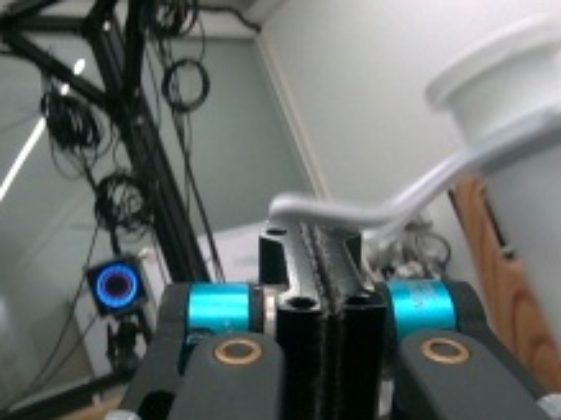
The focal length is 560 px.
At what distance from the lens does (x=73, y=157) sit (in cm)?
159.7

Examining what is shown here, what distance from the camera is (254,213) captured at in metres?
3.405

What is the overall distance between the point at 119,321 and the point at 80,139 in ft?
1.740

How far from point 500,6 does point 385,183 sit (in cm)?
111.4

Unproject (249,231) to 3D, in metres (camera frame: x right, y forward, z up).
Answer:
(-0.141, 2.479, -0.099)

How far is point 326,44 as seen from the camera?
3618 mm

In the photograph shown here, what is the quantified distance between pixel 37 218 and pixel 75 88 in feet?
3.069

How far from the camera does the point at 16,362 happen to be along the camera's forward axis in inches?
78.99

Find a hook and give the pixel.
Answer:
[370, 208]

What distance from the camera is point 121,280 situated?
1305 mm

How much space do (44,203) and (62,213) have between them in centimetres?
8.4

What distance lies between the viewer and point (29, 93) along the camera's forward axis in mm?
2443

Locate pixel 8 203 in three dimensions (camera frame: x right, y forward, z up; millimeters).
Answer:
(-1102, 2202, 26)

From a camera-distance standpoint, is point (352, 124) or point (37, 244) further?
point (352, 124)

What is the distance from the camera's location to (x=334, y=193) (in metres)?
3.695

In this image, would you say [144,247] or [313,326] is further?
[144,247]

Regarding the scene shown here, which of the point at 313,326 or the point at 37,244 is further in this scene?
the point at 37,244

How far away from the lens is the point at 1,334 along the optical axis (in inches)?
78.96
